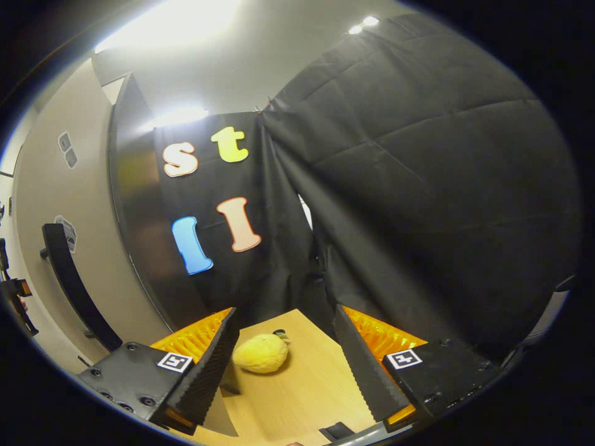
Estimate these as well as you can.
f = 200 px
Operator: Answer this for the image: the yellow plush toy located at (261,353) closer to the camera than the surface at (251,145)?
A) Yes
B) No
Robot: A
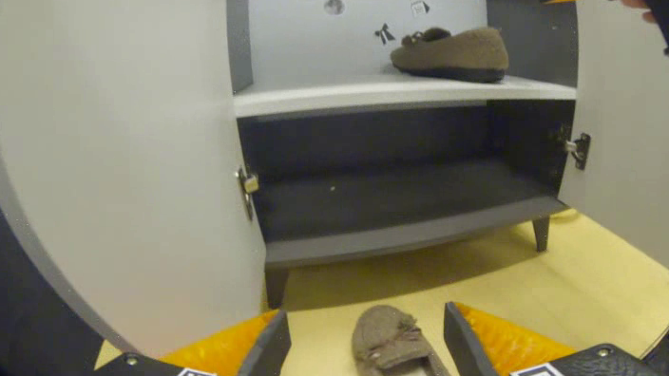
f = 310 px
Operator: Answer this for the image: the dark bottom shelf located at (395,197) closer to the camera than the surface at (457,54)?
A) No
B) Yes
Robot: A
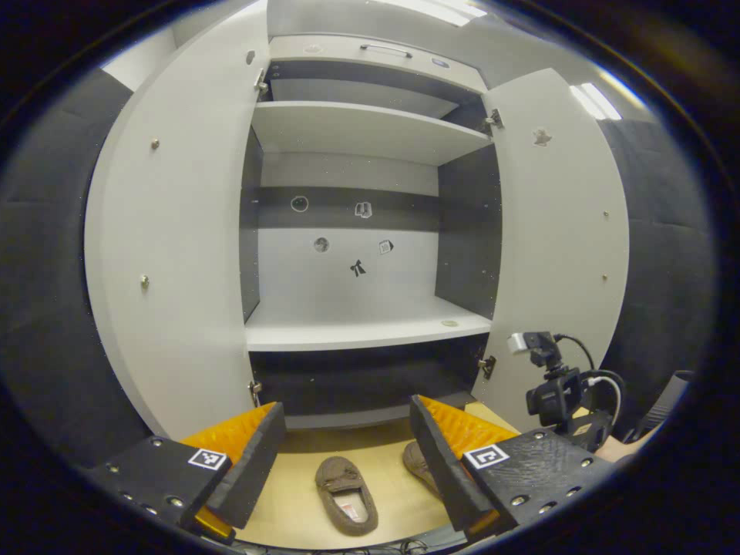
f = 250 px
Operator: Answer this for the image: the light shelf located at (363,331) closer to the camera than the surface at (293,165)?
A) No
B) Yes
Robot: B
